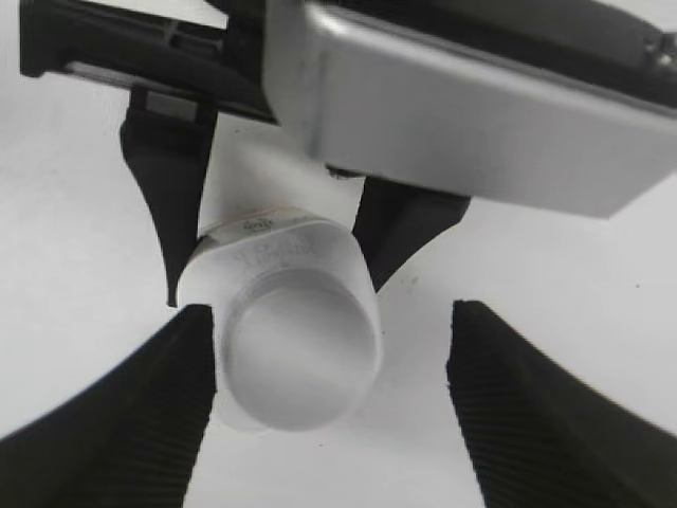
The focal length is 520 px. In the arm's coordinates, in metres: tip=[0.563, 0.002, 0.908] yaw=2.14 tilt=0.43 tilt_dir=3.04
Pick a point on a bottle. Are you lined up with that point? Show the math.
Bottle: pixel (271, 254)
Going straight down, the gripper lands at: (323, 331)
Offset right in the image ≈ -0.009 m
Offset up in the image ≈ 0.016 m
Image right, in the arm's axes = (cos(yaw), sin(yaw)) = (cos(2.14), sin(2.14)) = (-0.539, 0.842)
Image up, in the arm's axes = (-sin(yaw), cos(yaw)) = (-0.842, -0.539)
Move = offset right × image right + offset up × image up = -0.009 × (-0.539, 0.842) + 0.016 × (-0.842, -0.539) = (-0.009, -0.016) m
Goal = tip + move = (0.563, 0.002) + (-0.009, -0.016) = (0.554, -0.014) m
Length of the move = √((-0.009)² + (-0.016)²) = 0.018 m
Lined up (within 0.02 m)? 0.018 < 0.02, so yes
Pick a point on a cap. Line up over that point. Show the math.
Cap: pixel (300, 350)
Going straight down, the gripper lands at: (323, 331)
Offset right in the image ≈ -0.005 m
Offset up in the image ≈ -0.005 m
Image right, in the arm's axes = (cos(yaw), sin(yaw)) = (cos(2.14), sin(2.14)) = (-0.539, 0.842)
Image up, in the arm's axes = (-sin(yaw), cos(yaw)) = (-0.842, -0.539)
Move = offset right × image right + offset up × image up = -0.005 × (-0.539, 0.842) + (-0.005) × (-0.842, -0.539) = (0.007, -0.002) m
Goal = tip + move = (0.563, 0.002) + (0.007, -0.002) = (0.570, 0.000) m
Length of the move = √(0.007² + (-0.002)²) = 0.007 m
Lined up before the move (within 0.02 m)? 0.007 < 0.02, so yes
